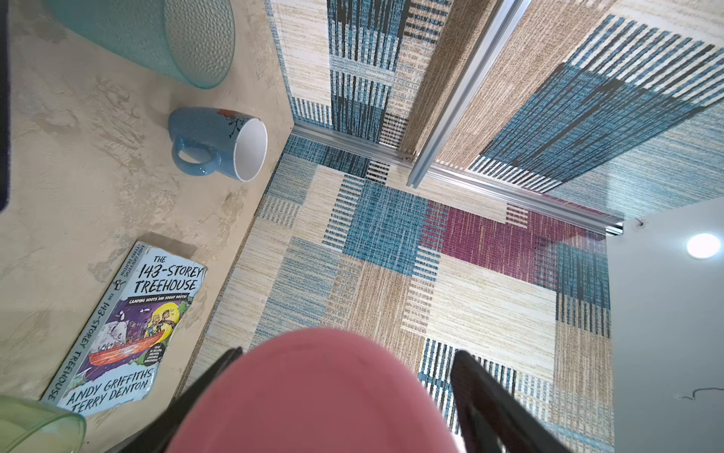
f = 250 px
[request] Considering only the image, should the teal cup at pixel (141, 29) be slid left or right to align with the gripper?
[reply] Right
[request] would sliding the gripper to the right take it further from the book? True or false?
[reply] True
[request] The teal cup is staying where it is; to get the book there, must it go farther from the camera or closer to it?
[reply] Closer
